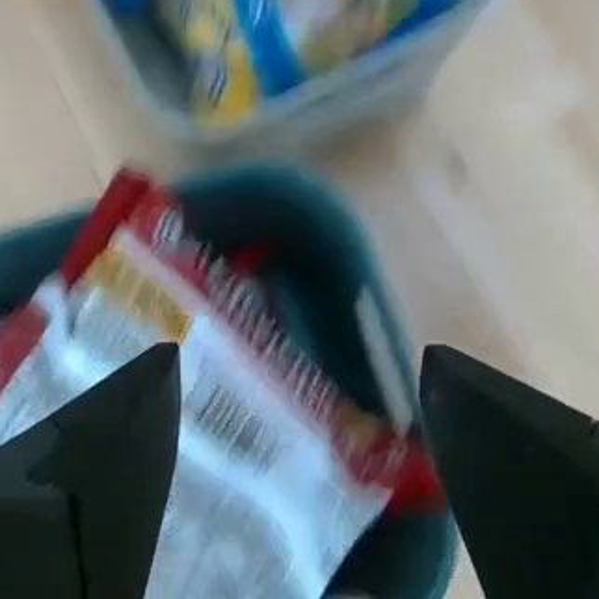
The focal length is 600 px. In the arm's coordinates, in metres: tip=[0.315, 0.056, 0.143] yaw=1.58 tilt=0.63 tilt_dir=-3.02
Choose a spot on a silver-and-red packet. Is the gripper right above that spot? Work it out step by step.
Silver-and-red packet: pixel (203, 421)
Spot straight below the gripper: (296, 393)
Gap right in the image ≈ -0.027 m
Gap up in the image ≈ -0.009 m
Image right, in the arm's axes = (cos(yaw), sin(yaw)) = (cos(1.58), sin(1.58)) = (-0.009, 1.000)
Image up, in the arm's axes = (-sin(yaw), cos(yaw)) = (-1.000, -0.009)
Move = gap right * image right + gap up * image up = -0.027 * (-0.009, 1.000) + (-0.009) * (-1.000, -0.009) = (0.009, -0.027) m
Target = tip + move = (0.315, 0.056) + (0.009, -0.027) = (0.324, 0.029) m
Distance to move = sqrt(0.009^2 + (-0.027)^2) = 0.028 m
Lined up (within 0.02 m)? 0.028 >= 0.02, so no
